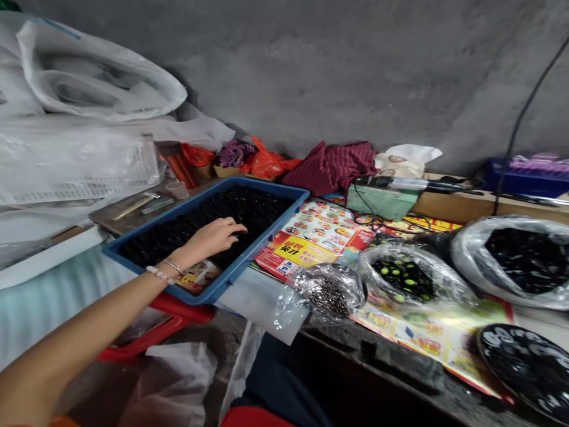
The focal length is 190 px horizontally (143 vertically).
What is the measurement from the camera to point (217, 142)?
86.8 cm

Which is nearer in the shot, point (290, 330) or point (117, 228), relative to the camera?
point (290, 330)

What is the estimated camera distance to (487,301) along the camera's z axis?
1.146ft

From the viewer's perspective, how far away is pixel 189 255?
30.5cm

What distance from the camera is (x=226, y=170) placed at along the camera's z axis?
2.341 feet

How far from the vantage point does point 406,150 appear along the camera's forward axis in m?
0.516

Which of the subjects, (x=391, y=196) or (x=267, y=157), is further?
(x=267, y=157)

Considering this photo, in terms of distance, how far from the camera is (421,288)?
0.348 m

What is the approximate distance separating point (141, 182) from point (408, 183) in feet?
3.245

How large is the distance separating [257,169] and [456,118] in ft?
1.744

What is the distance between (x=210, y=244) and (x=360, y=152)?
1.528 feet

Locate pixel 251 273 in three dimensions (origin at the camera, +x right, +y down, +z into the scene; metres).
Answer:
(-0.072, 0.167, 0.391)

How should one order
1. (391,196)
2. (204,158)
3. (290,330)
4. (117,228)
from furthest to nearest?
(204,158), (117,228), (391,196), (290,330)

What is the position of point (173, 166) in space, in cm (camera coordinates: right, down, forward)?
(-39.0, -22.0, 63.4)

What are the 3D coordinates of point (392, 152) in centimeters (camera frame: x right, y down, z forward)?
(30.3, -22.8, 53.4)

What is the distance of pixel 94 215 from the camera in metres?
0.619

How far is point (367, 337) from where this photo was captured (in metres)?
0.288

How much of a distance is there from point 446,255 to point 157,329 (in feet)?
3.343

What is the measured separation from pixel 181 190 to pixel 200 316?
28.18 inches

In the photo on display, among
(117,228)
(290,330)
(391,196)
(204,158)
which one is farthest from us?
(204,158)

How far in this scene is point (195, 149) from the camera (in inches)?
25.99

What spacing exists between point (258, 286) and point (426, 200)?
0.494 meters

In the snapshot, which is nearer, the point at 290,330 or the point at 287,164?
the point at 290,330
